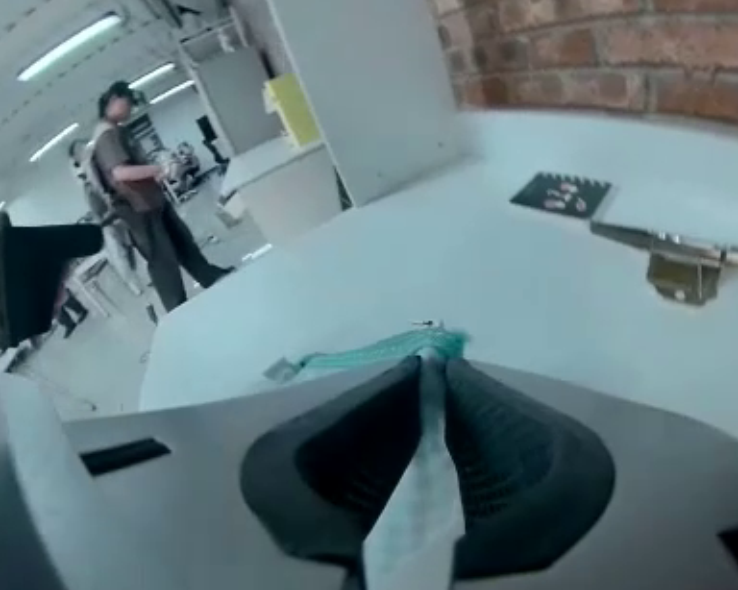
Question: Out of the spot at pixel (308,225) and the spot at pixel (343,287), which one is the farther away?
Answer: The spot at pixel (308,225), I'd say.

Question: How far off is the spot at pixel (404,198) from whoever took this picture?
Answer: Around 41.4 centimeters.

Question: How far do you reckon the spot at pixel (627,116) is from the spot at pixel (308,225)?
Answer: About 126.6 centimeters.

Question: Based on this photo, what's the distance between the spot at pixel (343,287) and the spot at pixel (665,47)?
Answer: It comes to 45.4 centimeters.

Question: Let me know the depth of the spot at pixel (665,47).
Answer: Roughly 12.5 centimeters.

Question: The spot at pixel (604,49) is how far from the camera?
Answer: Its depth is about 18.7 centimeters.

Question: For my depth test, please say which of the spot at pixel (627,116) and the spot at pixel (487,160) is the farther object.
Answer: The spot at pixel (487,160) is deeper.

